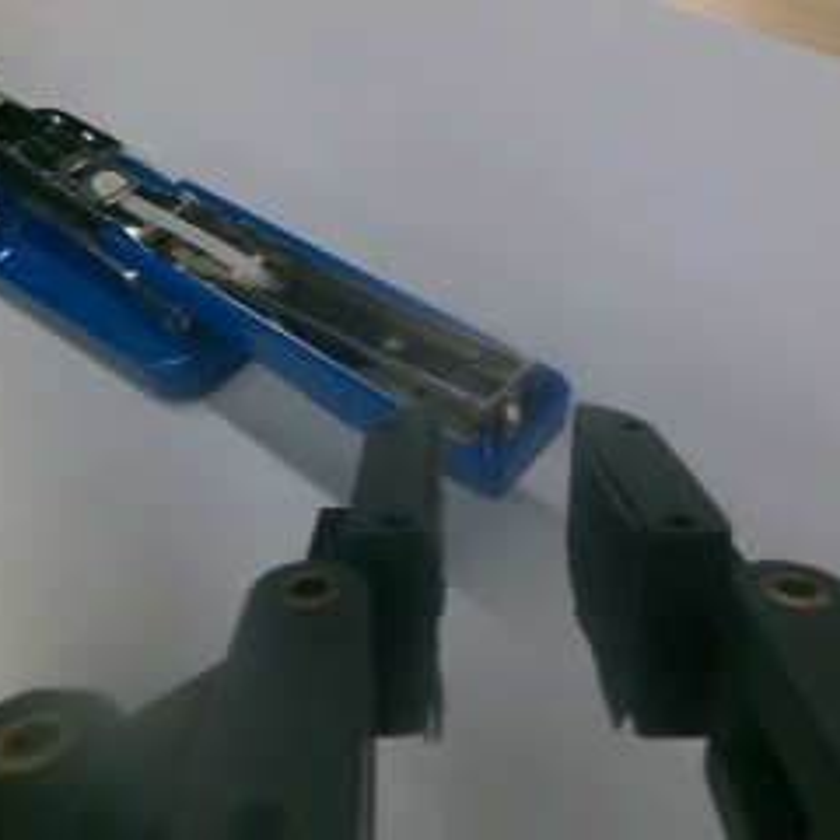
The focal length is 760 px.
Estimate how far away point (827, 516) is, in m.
0.156
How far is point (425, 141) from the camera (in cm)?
25.0
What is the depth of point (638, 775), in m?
0.127
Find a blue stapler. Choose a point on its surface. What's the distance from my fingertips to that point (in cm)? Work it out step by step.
Where the fingertips would meet: at (496, 463), depth ≈ 11.2 cm
Blue stapler: at (176, 288), depth ≈ 17.0 cm
Forward = object depth - fingertip depth = 17.0 - 11.2 = 5.8 cm
Right of the fingertips ≈ -6.7 cm
Down from the fingertips ≈ -3.6 cm
Distance = √(forward² + right² + down²) = √(5.8² + (-6.7)² + (-3.6)²) = 9.6 cm
